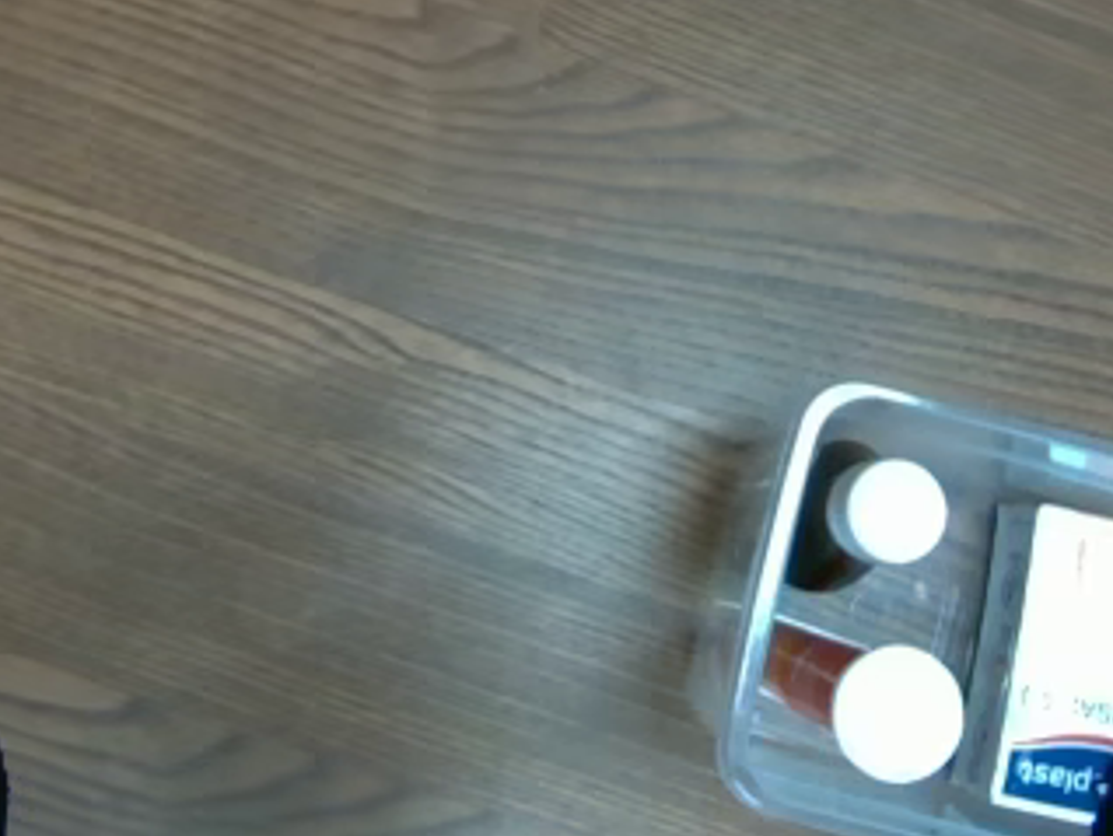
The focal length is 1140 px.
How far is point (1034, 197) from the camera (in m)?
0.462
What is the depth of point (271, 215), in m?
0.428
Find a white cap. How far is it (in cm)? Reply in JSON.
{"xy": [901, 708], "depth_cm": 29.0}
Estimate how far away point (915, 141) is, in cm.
45.9
